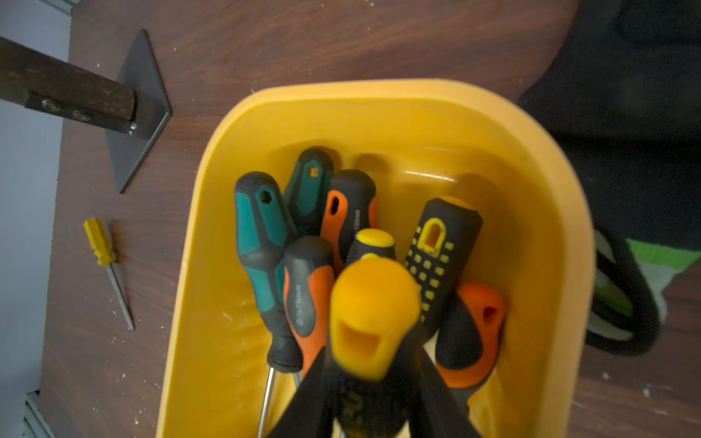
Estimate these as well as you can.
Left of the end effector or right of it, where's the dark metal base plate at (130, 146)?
Left.

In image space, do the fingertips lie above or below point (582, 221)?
Below.

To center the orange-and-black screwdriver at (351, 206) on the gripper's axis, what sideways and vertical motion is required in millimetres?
Left 11 millimetres, then up 36 millimetres.

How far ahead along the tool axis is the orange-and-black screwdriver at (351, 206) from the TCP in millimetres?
57 millimetres.

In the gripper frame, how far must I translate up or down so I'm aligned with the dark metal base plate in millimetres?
Up 26 millimetres.

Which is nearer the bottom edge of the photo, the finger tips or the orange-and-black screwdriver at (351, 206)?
The finger tips.

